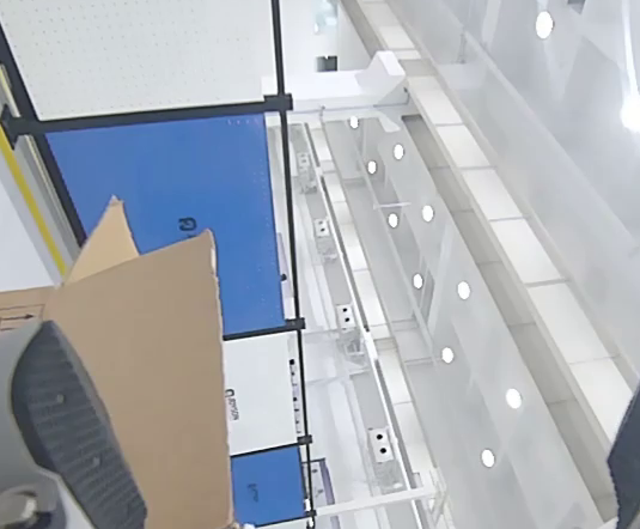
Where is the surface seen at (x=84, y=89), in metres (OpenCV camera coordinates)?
(-0.936, -0.694, 2.414)

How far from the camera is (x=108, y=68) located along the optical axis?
238.1cm

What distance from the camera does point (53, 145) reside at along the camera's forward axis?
258.3cm

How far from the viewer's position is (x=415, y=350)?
723.9 cm

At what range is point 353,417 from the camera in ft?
21.788

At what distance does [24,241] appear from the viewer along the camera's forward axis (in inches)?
98.85

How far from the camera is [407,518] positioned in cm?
586.8

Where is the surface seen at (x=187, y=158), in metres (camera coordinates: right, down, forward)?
(-0.606, -0.484, 2.754)

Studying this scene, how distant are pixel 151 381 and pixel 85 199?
8.851 feet

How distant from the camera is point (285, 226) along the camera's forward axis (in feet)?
10.708

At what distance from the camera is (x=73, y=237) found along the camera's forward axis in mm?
2978

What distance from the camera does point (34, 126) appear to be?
8.272ft

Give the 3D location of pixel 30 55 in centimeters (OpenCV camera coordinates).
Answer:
(-108.5, -77.9, 228.8)
